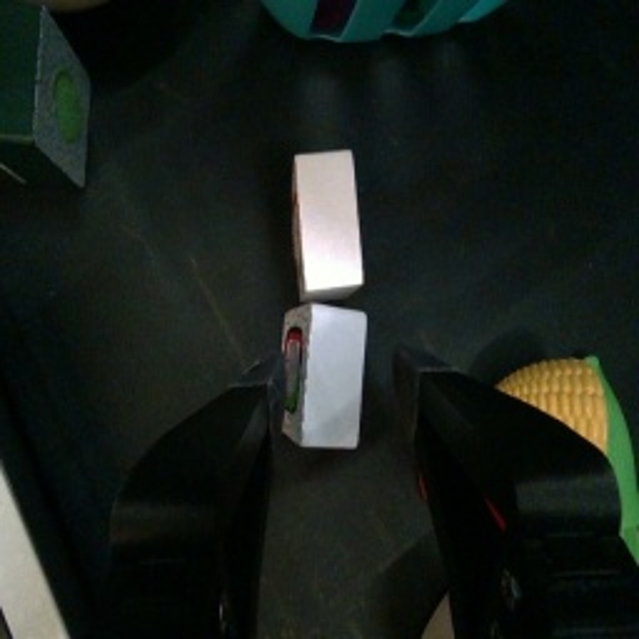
how far is point (190, 552) from the black table near (475, 200) in real life
In millimeters, please.
Answer: 165 mm
Could you estimate how far point (190, 552) is from the camera? In millimeters, please.
Answer: 70 mm
Can you tell how far the black table near (475, 200) is from the camera? In millimeters, please.
Answer: 182 mm
Find the depth of point (370, 280). In millimeters, please.
Answer: 175 mm
